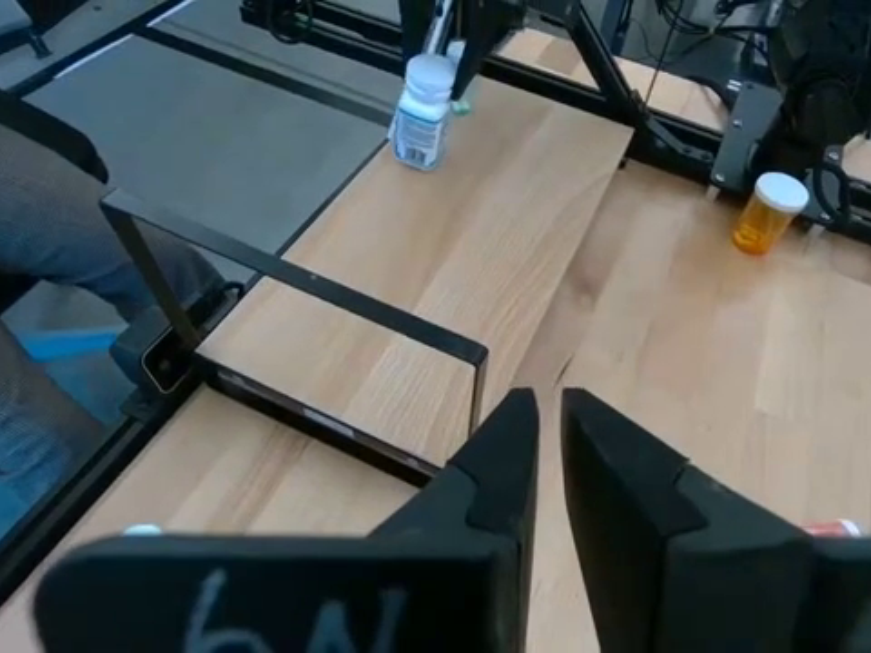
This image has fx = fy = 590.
If the small orange bottle at [777, 200] were stacked directly on top of the white bottle at [423, 107], which way would the small orange bottle at [777, 200] have to shift sideways in the image: left or right?
(A) left (B) right
Answer: A
Suppose the small orange bottle at [777, 200] gets carried past the white bottle at [423, 107] to its far side. Would it go left or right across the image?
(A) left (B) right
Answer: A
